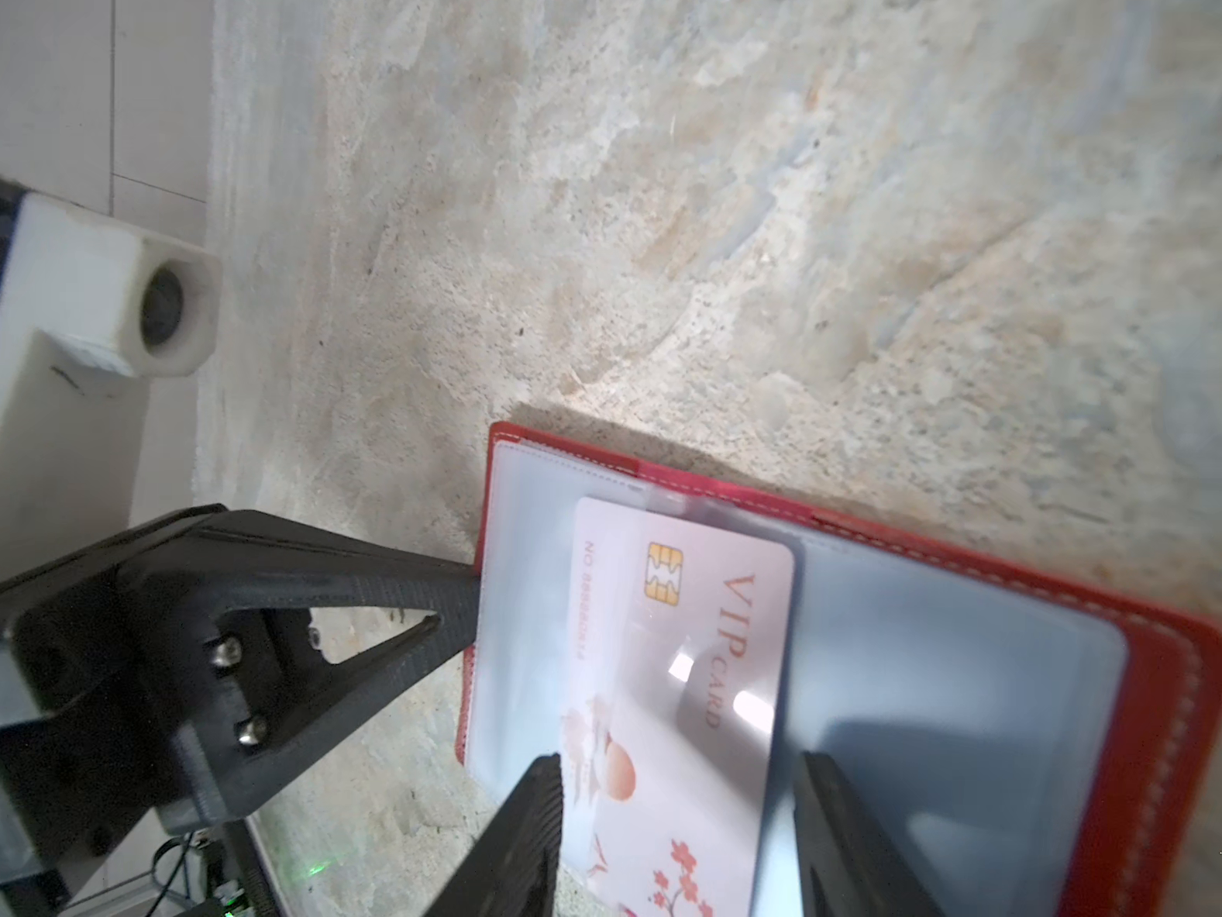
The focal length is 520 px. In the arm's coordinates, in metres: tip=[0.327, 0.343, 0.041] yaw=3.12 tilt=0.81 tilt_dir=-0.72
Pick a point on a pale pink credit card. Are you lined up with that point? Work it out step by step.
Pale pink credit card: pixel (686, 646)
Spot straight below the gripper: (729, 748)
Error right in the picture: about -0.011 m
Error up in the picture: about 0.019 m
Picture right, in the arm's axes = (cos(yaw), sin(yaw)) = (cos(3.12), sin(3.12)) = (-1.000, 0.022)
Picture up, in the arm's axes = (-sin(yaw), cos(yaw)) = (-0.022, -1.000)
Move = error right * picture right + error up * picture up = -0.011 * (-1.000, 0.022) + 0.019 * (-0.022, -1.000) = (0.011, -0.019) m
Target = tip + move = (0.327, 0.343) + (0.011, -0.019) = (0.338, 0.324) m
Length of the move = sqrt(0.011^2 + (-0.019)^2) = 0.022 m
Lined up (within 0.02 m)? 0.022 >= 0.02, so no
